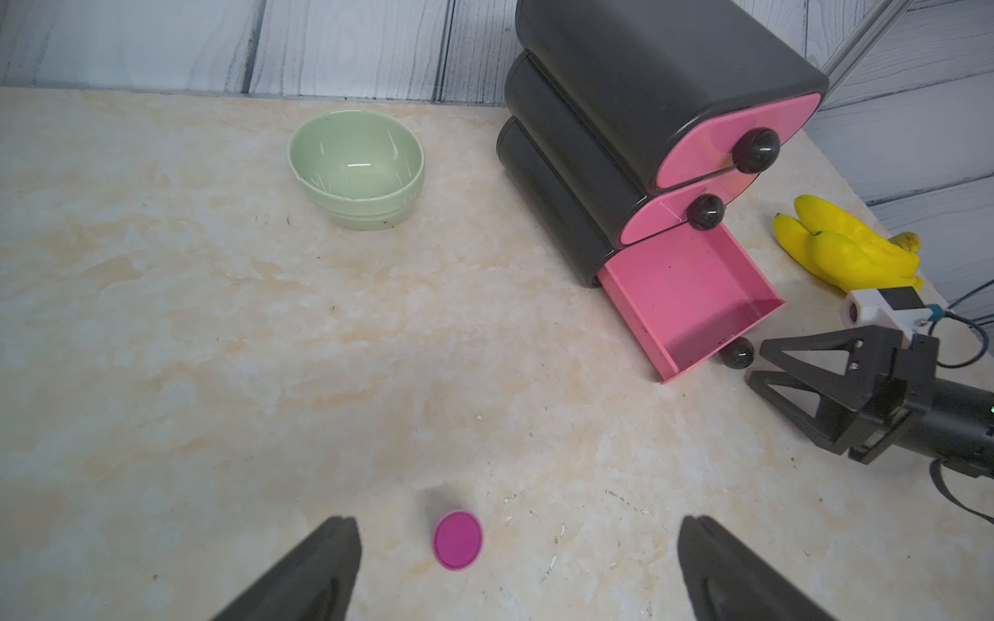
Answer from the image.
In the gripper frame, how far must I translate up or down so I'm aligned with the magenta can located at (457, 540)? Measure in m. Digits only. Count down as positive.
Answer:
0.123
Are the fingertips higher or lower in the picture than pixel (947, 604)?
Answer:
higher
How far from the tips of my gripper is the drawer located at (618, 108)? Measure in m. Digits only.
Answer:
0.259
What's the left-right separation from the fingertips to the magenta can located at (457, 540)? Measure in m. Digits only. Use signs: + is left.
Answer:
0.031
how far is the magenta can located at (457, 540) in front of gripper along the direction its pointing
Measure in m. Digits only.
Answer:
0.076
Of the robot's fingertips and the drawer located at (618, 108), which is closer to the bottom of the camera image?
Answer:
the robot's fingertips
